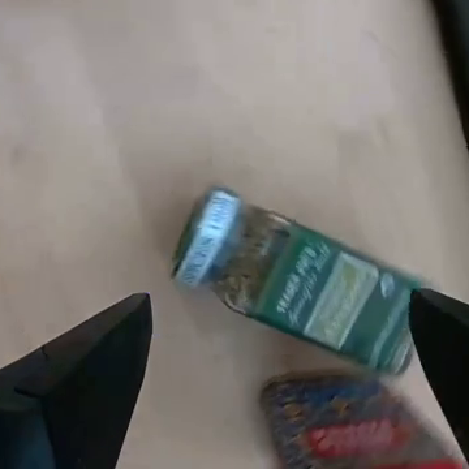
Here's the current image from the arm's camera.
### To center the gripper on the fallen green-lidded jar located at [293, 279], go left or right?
right

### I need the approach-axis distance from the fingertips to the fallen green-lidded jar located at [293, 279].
4.7 cm

